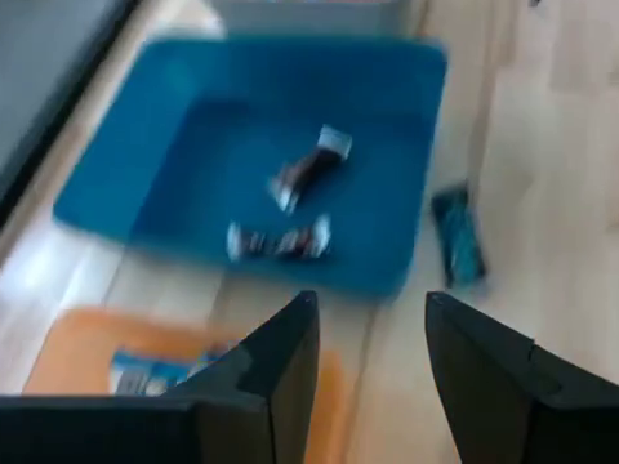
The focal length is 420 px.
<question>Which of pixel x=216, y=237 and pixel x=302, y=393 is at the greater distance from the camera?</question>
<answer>pixel x=216, y=237</answer>
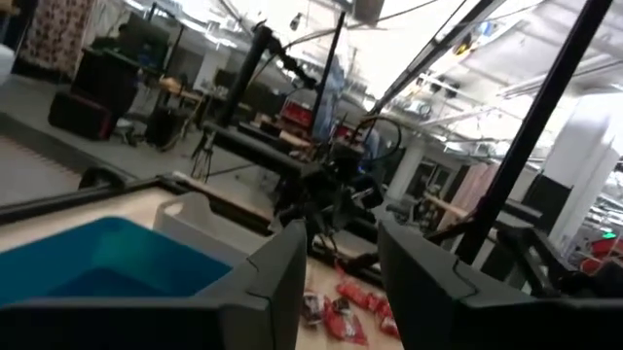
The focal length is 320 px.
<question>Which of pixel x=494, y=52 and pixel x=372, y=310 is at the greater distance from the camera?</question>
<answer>pixel x=494, y=52</answer>
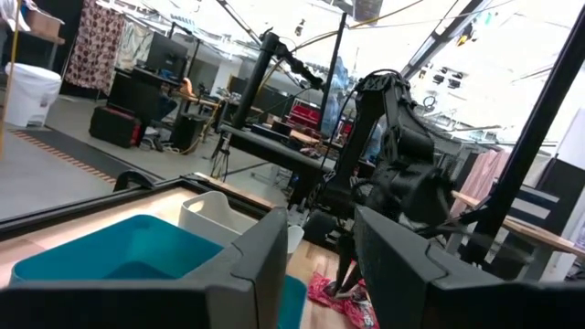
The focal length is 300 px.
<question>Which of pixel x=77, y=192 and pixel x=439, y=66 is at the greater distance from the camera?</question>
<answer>pixel x=439, y=66</answer>
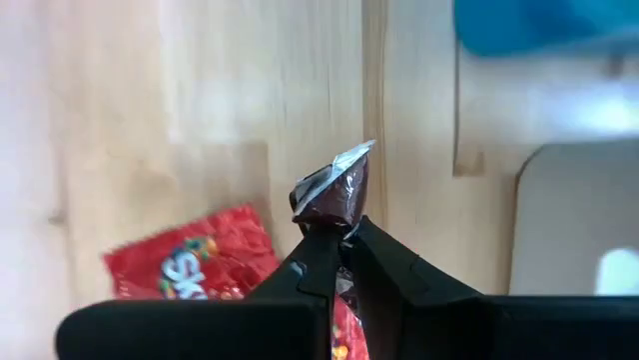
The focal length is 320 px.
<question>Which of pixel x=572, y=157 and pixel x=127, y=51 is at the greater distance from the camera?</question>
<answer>pixel x=572, y=157</answer>
